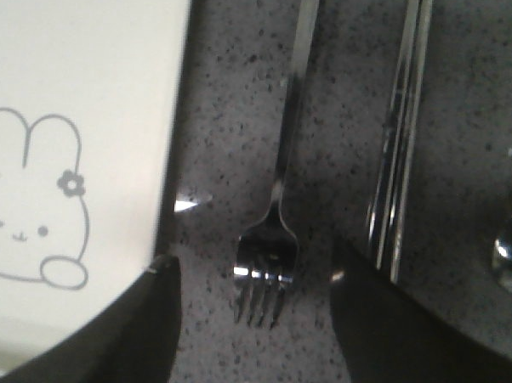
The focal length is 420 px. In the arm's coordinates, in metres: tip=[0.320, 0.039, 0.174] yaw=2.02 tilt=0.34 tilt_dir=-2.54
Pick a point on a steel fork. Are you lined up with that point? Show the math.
Steel fork: at (266, 257)
Spot straight below the gripper: (267, 241)
Error right in the image ≈ 0.000 m
Error up in the image ≈ -0.008 m
Image right, in the arm's axes = (cos(yaw), sin(yaw)) = (cos(2.02), sin(2.02)) = (-0.434, 0.901)
Image up, in the arm's axes = (-sin(yaw), cos(yaw)) = (-0.901, -0.434)
Move = error right · image right + error up · image up = 0.000 · (-0.434, 0.901) + (-0.008) · (-0.901, -0.434) = (0.007, 0.003) m
Goal = tip + move = (0.320, 0.039) + (0.007, 0.003) = (0.327, 0.042) m
Distance to move = √(0.007² + 0.003²) = 0.008 m
Lined up (within 0.02 m)? 0.008 < 0.02, so yes
